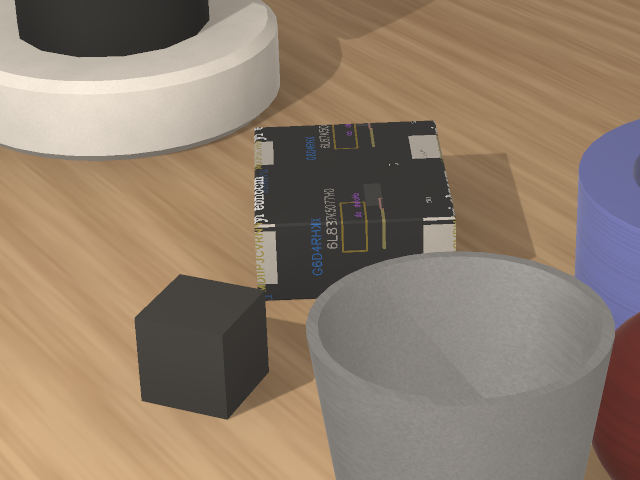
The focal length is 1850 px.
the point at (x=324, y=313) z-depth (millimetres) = 476
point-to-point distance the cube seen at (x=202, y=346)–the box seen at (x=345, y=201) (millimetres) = 100
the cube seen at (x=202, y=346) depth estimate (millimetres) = 571
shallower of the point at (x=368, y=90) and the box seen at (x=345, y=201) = box seen at (x=345, y=201)
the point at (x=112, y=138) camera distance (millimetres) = 746
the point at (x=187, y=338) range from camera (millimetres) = 572
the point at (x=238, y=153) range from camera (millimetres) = 757
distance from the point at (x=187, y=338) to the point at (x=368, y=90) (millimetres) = 266
